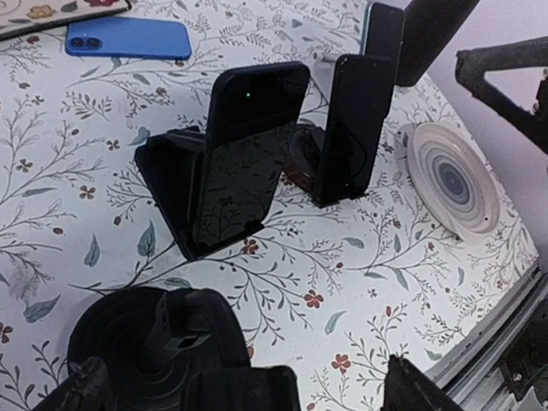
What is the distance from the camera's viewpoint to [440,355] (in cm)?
35.7

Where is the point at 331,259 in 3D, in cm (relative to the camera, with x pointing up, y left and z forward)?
(-5.2, -5.5, 35.6)

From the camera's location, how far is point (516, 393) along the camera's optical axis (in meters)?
0.37

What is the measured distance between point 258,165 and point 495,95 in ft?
0.52

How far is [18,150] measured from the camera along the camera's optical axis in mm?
270

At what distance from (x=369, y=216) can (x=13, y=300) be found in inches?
13.76

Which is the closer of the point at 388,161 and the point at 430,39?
the point at 388,161

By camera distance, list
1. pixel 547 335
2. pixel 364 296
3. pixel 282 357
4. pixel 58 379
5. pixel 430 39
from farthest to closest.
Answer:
pixel 430 39, pixel 547 335, pixel 364 296, pixel 282 357, pixel 58 379

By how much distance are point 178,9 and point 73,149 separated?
269 mm

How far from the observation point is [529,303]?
47.6 cm

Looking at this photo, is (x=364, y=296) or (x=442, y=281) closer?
(x=364, y=296)

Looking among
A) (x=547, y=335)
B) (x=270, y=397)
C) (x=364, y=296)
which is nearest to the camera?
(x=270, y=397)

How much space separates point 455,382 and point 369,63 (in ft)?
1.12

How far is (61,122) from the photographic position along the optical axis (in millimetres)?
301

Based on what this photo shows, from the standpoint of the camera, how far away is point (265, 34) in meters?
0.50

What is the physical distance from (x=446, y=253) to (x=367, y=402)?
8.62 inches

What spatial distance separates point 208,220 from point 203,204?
0.86 inches

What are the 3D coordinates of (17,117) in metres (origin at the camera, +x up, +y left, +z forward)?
(0.080, 0.235, 0.282)

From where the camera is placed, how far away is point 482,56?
14.9cm

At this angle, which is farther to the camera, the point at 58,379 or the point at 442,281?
the point at 442,281

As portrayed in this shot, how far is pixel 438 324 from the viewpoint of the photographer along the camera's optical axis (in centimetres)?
37.5

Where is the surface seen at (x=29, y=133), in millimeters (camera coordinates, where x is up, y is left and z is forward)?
(63, 217, 281)

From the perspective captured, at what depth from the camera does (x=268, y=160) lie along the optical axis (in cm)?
26.3
